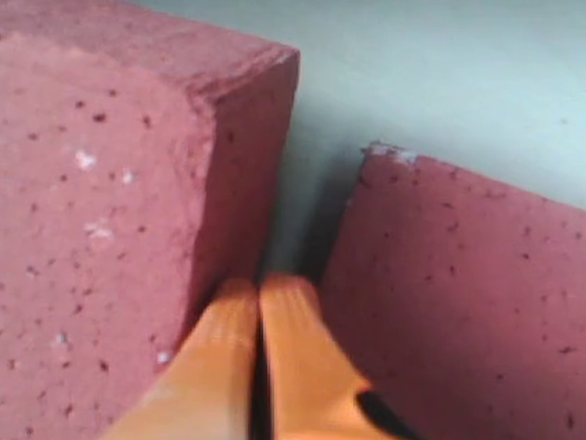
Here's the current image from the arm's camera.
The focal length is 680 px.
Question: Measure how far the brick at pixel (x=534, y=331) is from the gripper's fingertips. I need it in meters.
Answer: 0.061

